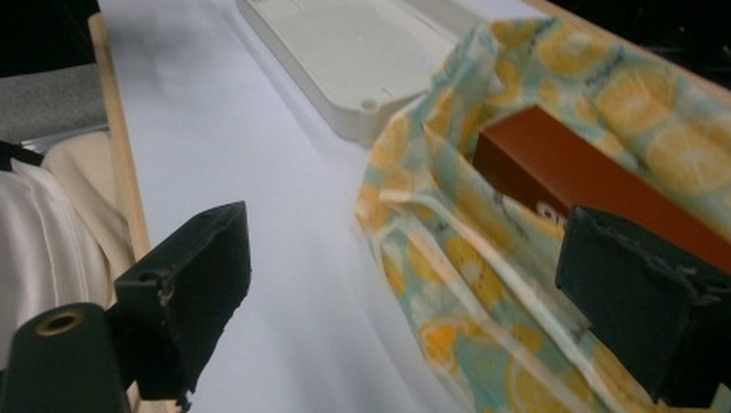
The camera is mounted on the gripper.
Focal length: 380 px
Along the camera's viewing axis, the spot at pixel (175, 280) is 6.3 cm out.
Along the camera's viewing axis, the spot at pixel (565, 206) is 20.5 cm out.
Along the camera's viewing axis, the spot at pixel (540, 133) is 23.7 cm out.
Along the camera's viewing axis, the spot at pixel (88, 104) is 133.4 cm out.
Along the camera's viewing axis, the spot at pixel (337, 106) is 28.4 cm out.
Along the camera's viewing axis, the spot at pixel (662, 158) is 23.3 cm out.
